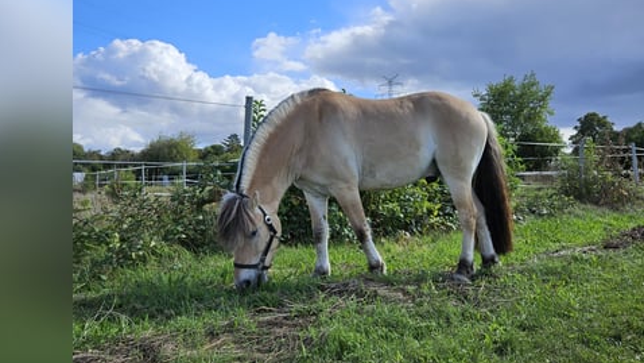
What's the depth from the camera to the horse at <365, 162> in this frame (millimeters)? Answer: 3888
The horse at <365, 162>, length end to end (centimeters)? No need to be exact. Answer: 211
